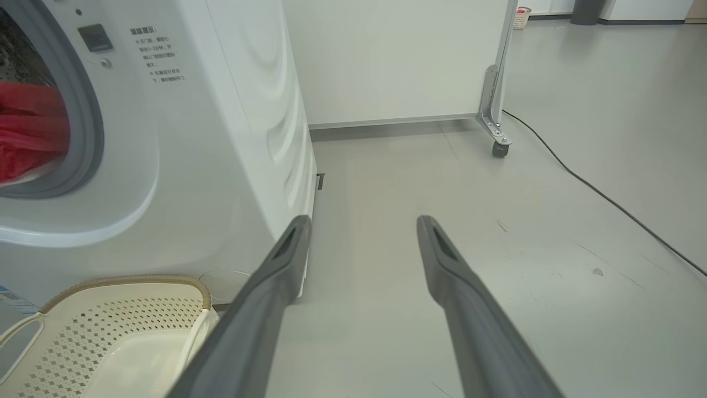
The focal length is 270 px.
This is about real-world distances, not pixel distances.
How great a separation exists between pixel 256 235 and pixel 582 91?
1.446 metres

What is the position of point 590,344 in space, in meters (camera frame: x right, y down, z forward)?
(0.377, 0.234, 0.412)

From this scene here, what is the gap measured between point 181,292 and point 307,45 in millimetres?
672

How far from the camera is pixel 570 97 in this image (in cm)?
109.4

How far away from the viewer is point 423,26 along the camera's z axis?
28.32 inches

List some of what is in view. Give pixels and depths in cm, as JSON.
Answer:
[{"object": "washing machine", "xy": [221, 139], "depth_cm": 27.1}, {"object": "wheeled panel", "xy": [397, 55], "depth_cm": 76.8}]

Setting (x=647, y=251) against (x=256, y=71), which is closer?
(x=256, y=71)

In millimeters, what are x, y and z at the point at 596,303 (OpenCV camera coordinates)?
(431, 188, 463)

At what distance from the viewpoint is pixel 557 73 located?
130.8cm

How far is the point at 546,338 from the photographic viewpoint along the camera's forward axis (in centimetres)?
42.6

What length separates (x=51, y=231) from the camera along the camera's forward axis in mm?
362

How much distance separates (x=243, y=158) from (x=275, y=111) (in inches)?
6.37

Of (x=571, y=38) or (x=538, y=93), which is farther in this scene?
(x=571, y=38)

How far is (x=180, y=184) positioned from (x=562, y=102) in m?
1.331

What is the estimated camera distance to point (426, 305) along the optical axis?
0.485 metres

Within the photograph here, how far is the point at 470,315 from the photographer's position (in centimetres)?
6.6

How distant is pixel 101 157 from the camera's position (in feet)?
0.970
